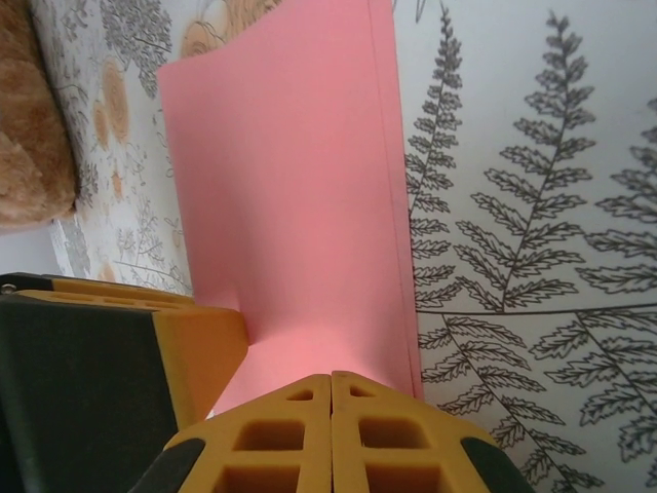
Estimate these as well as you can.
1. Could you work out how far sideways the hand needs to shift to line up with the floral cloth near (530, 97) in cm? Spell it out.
Three centimetres to the right.
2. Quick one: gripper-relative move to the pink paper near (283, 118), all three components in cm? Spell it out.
One centimetre to the left, six centimetres up, four centimetres forward.
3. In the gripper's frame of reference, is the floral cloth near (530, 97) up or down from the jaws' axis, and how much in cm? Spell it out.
Seven centimetres up.
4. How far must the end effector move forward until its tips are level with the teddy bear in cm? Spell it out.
Twenty centimetres.
